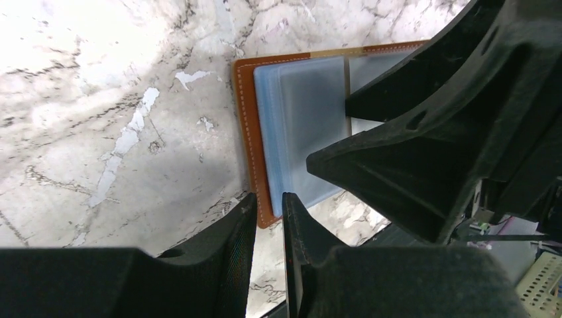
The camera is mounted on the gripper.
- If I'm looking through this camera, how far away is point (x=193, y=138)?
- Point (x=193, y=138) sits about 15.6 cm away.
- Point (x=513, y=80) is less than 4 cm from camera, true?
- Nope
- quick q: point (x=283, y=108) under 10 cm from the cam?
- Nope
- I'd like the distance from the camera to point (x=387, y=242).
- Somewhere near 29.2 cm.
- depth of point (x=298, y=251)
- 7.4 cm from the camera.
